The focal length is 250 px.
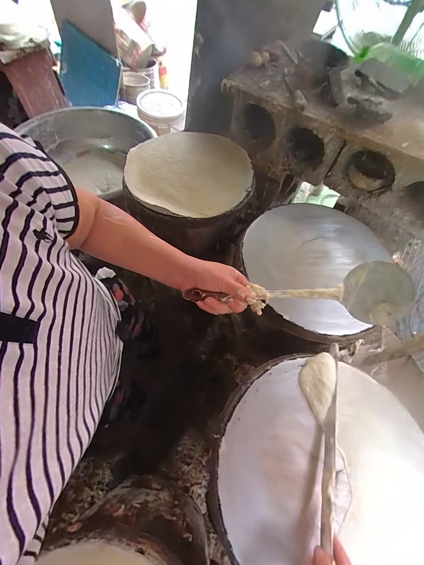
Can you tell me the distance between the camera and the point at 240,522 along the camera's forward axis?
0.38m

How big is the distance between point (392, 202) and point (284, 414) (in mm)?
671

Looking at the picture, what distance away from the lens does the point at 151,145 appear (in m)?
0.78

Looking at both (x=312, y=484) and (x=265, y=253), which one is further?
(x=265, y=253)

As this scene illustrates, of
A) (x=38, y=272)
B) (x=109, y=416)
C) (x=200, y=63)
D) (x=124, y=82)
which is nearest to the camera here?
(x=38, y=272)

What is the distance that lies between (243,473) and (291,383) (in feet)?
0.55

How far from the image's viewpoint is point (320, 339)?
0.54m

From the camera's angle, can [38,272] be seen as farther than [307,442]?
No

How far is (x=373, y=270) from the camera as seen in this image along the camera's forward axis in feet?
1.26

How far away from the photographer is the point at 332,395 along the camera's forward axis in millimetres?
437

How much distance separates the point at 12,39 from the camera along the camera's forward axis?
1.46 metres

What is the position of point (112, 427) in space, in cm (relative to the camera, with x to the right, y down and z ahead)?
(-43.8, 63.6, 109.7)

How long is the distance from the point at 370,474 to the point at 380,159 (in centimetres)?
72.7

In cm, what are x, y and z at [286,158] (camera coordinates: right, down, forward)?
(25.1, -41.5, 83.6)

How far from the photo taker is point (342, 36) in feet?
4.91

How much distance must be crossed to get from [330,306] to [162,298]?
0.99 m

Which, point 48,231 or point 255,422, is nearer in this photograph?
point 48,231

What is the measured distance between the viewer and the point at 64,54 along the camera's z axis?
73.76 inches

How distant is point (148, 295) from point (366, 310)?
118.6 centimetres

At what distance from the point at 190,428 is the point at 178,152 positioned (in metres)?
1.12

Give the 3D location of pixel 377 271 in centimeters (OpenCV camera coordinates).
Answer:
(25.5, -1.7, 38.5)

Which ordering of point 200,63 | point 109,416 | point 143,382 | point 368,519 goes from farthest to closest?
point 143,382
point 200,63
point 109,416
point 368,519

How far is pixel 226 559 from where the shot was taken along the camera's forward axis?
16.73 inches
